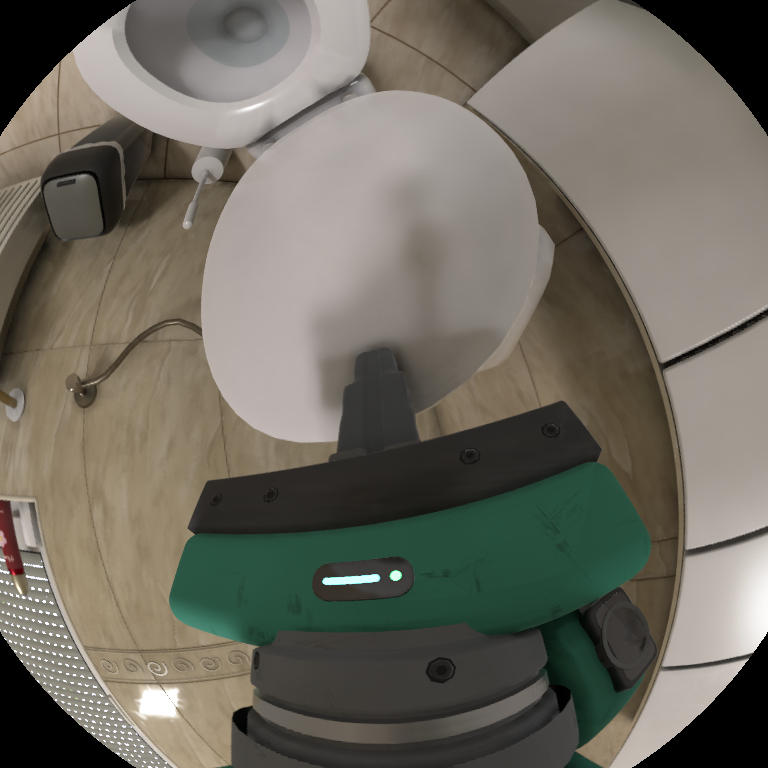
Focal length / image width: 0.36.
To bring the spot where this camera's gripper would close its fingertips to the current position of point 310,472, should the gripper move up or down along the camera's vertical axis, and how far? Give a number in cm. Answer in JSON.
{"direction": "down", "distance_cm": 3.3}

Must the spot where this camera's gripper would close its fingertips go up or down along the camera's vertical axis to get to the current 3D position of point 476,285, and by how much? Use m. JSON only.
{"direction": "up", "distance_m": 0.046}

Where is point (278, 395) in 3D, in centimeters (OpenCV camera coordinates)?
(-7.6, 0.8, 18.8)

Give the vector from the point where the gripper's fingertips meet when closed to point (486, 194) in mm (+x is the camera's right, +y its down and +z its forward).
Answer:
(73, -118, -5)

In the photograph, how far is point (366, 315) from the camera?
16.9 centimetres

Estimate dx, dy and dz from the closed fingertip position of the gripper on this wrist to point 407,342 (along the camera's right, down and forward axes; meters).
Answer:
(0.017, -0.013, 0.003)

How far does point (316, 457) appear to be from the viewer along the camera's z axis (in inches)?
21.09

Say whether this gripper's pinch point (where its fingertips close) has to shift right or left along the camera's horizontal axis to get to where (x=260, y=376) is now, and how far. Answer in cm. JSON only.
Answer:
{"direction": "left", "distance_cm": 9.2}

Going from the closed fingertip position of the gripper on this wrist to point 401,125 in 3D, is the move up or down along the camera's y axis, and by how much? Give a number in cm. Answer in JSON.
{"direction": "up", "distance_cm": 24.8}

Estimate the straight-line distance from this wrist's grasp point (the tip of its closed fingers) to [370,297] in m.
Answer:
0.05

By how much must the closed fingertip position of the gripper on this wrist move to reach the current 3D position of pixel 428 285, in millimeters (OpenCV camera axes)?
(30, -48, 3)

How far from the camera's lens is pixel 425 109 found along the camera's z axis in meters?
0.18

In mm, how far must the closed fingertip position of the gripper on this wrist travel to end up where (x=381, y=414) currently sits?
56

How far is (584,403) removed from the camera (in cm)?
41.9

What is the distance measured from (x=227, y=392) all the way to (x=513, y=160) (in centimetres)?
30.1

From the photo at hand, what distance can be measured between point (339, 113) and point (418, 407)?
0.39 metres

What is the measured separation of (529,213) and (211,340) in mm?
292

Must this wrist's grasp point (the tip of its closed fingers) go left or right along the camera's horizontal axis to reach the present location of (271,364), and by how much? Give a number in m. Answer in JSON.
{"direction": "left", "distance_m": 0.081}

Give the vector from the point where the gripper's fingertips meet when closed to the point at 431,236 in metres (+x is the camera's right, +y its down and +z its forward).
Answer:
(0.034, -0.085, 0.007)

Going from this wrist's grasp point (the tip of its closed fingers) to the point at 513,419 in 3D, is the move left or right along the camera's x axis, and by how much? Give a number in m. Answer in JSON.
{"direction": "right", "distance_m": 0.036}
